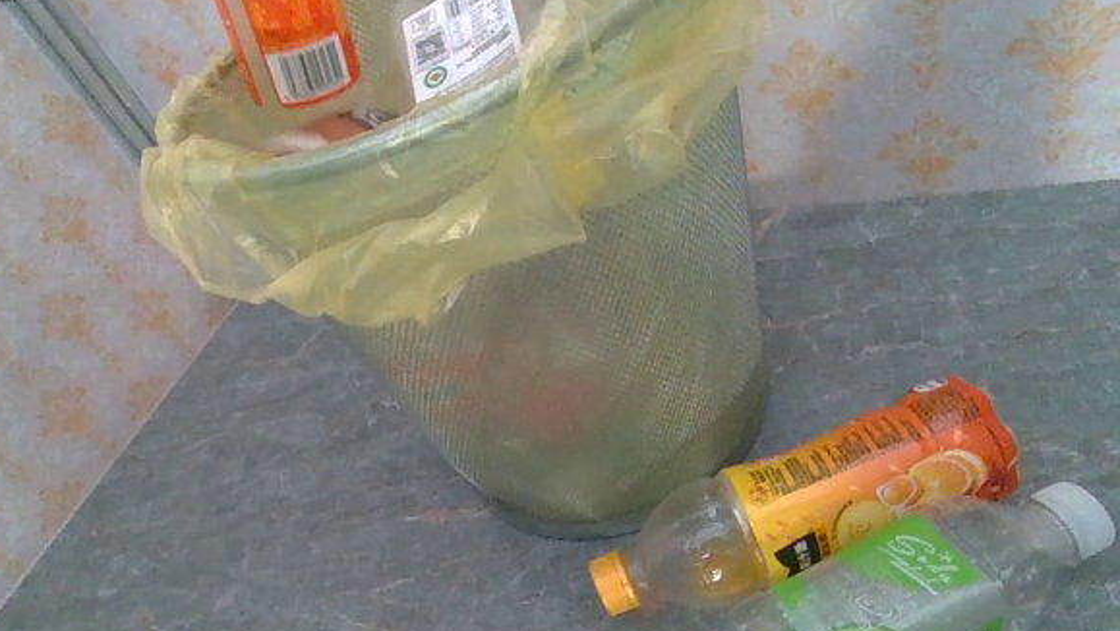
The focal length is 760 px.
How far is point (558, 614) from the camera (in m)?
0.427
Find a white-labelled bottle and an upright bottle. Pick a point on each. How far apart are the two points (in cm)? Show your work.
White-labelled bottle: at (465, 28), depth ≈ 36.3 cm
Upright bottle: at (285, 28), depth ≈ 33.6 cm
Difference in the image plane ≈ 8.0 cm
Depth difference = 36.3 - 33.6 = 2.7 cm
Total distance = √(difference in the image plane² + depth difference²) = √(8.0² + 2.7²) = 8.4 cm
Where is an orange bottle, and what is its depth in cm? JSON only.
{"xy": [828, 504], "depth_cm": 34.9}
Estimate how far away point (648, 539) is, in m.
0.377
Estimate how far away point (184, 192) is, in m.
0.293
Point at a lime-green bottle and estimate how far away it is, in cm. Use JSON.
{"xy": [898, 622], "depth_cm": 30.1}
